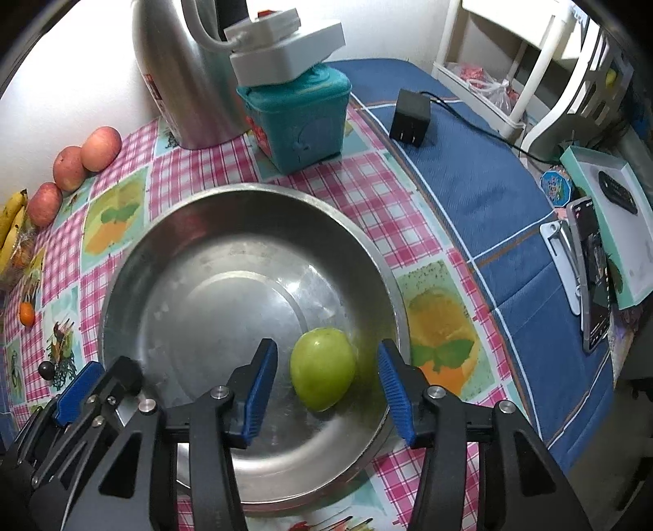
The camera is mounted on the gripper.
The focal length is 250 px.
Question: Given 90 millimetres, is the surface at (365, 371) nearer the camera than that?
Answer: No

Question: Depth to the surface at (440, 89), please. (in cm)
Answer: 28.9

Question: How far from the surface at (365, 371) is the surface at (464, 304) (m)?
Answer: 0.098

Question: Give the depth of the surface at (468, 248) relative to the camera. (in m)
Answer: 0.195

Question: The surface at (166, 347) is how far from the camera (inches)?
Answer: 6.7

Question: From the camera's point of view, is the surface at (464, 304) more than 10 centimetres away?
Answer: Yes

